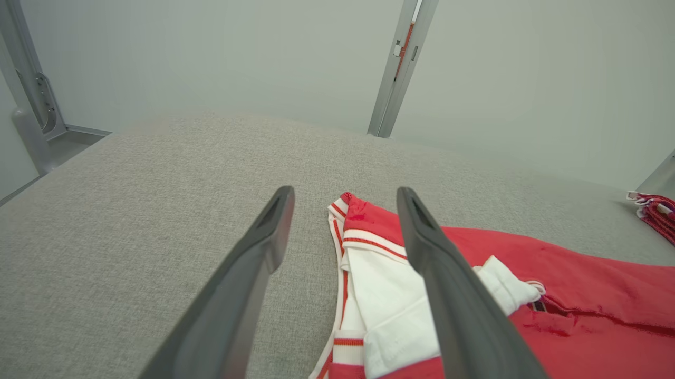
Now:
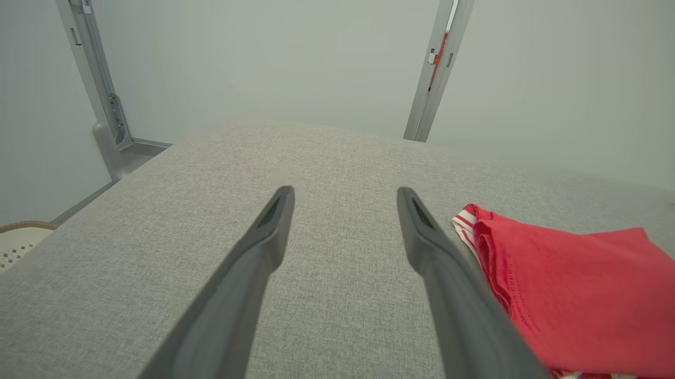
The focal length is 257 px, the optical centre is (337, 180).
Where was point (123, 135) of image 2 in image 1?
[54, 121]
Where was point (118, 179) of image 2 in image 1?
[46, 172]
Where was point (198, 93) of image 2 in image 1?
[141, 75]
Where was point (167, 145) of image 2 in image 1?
[106, 133]
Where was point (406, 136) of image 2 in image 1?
[370, 130]
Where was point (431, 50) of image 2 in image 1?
[397, 42]
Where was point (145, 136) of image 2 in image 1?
[80, 123]
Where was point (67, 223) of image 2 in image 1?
out of view
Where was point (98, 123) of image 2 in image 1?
[18, 108]
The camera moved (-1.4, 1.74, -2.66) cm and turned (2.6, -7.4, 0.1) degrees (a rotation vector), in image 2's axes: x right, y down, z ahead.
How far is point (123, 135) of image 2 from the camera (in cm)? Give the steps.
Same point in image 1: (54, 121)
Lens distortion: too large to triangulate
Depth ≈ 92.6 cm
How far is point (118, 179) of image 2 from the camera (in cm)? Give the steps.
Same point in image 1: (46, 172)
Lens distortion: too large to triangulate
Depth ≈ 71.5 cm
